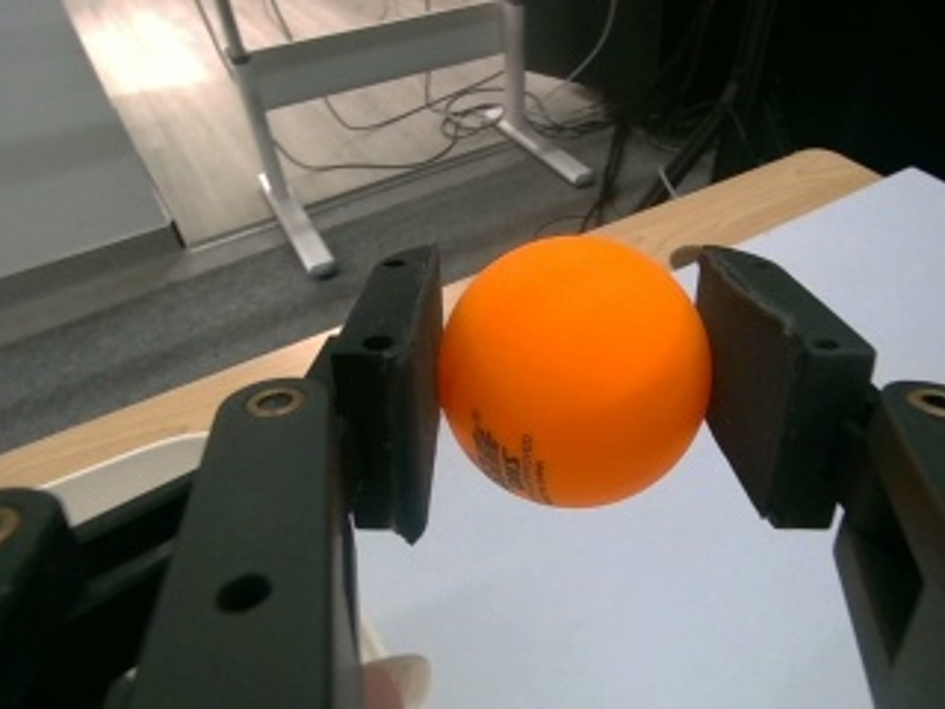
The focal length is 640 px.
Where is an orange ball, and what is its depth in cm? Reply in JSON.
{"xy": [574, 367], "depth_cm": 9.7}
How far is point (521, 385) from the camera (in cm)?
9.9
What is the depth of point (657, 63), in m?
1.809
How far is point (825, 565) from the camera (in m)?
0.320
